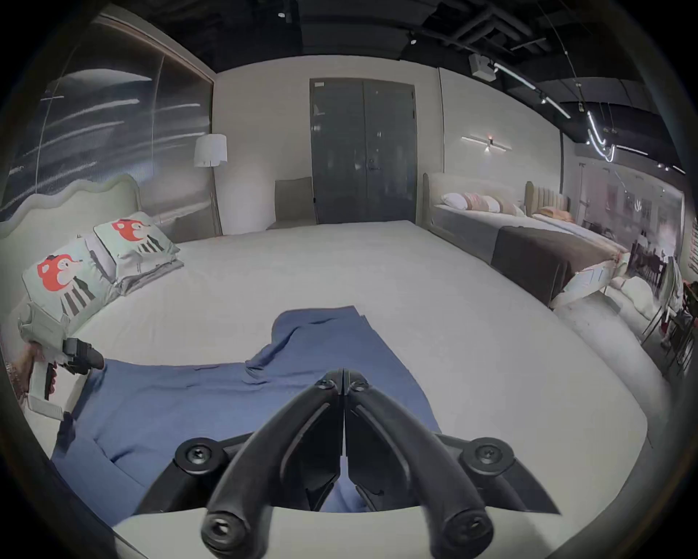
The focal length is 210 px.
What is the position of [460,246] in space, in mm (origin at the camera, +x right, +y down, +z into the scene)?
(1192, -368, 1987)

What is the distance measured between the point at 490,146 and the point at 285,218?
10.975ft

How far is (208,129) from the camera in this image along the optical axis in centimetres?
182.5

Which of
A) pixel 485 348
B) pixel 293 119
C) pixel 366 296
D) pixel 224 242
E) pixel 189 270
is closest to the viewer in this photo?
pixel 485 348

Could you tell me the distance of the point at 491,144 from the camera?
7.741ft

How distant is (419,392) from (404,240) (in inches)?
29.05

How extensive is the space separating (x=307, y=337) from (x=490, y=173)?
377.1 cm

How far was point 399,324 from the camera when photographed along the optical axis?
37.0 centimetres

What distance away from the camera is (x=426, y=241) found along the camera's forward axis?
2.839ft

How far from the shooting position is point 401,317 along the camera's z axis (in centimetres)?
38.5

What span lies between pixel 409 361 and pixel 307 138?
9.141 feet

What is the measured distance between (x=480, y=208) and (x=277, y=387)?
2876mm

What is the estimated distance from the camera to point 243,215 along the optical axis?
2.470 metres

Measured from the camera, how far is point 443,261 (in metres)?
0.646

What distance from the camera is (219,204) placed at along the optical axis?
92.53 inches

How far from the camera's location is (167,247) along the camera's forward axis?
0.846m

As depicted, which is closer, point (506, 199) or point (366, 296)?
point (366, 296)

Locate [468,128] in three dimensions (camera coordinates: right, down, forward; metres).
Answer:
(1.816, -2.319, 2.250)

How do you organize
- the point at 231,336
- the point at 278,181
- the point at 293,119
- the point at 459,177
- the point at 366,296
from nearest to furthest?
the point at 231,336 → the point at 366,296 → the point at 278,181 → the point at 293,119 → the point at 459,177

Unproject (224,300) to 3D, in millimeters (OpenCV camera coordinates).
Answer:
(-312, 48, 455)

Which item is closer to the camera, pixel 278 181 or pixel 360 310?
pixel 360 310

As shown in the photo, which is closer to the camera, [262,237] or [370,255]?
[370,255]

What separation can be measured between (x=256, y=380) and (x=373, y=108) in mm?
3077
